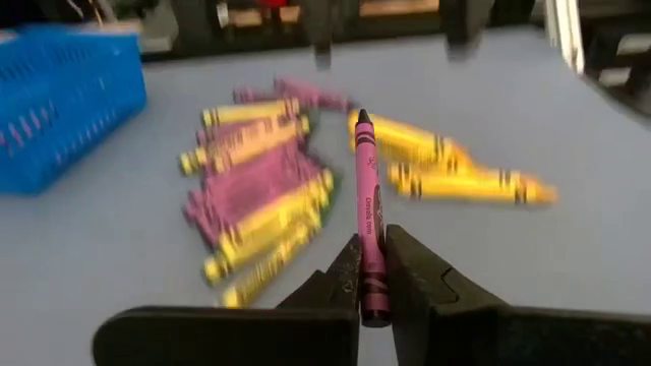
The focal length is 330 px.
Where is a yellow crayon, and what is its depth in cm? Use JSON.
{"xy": [218, 116], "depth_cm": 26.4}
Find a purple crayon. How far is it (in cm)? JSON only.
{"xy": [376, 313], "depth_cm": 8.2}
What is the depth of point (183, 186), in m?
0.213
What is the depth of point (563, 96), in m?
0.285
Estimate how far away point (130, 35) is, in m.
0.260
